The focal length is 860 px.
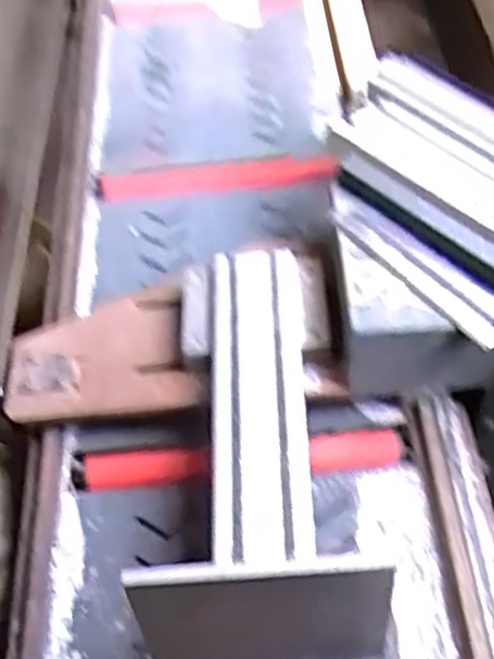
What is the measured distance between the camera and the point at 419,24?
110.25 inches

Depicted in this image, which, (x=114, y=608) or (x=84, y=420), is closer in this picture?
(x=114, y=608)

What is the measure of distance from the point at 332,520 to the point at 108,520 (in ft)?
0.687

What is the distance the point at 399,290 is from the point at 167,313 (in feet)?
0.786

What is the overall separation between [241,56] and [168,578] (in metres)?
0.896

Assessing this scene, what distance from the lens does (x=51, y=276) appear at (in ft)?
4.608

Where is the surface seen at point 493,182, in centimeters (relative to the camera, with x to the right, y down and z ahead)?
(23.4, -13.3, 85.2)

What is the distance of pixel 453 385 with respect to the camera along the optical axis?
82.3 cm

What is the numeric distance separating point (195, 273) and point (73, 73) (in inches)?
21.47

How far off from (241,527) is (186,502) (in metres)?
0.140

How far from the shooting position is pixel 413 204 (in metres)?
0.846

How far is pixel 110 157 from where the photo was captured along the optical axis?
1.242 meters

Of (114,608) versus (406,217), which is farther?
(406,217)

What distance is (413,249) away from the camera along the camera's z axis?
2.764 ft

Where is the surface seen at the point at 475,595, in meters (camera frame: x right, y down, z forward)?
(0.187, 0.217, 0.672)

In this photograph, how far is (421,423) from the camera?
82.2 centimetres

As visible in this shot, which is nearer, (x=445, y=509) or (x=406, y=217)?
(x=445, y=509)

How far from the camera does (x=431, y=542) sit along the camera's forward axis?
2.389ft

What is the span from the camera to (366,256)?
84.8 centimetres

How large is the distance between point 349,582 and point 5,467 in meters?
0.434

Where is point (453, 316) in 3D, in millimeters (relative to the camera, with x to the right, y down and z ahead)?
(185, -9, 782)
